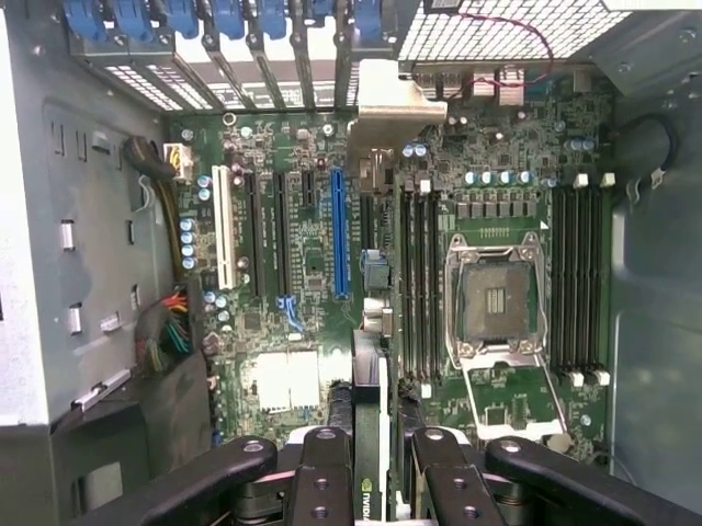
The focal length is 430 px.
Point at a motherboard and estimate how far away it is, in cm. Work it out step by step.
Position in the image: (472, 260)
Opposite edges: (200, 278), (607, 267)
Size in pixels = √((607 - 200)² + (278 - 267)²) = 407 px
Actual size ≈ 30.5 cm
Depth = focal length · actual size / size in pixels = 430 · 30.5 / 407 = 32.2 cm
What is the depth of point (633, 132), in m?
0.298
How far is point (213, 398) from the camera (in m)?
0.324
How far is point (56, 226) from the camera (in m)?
0.186
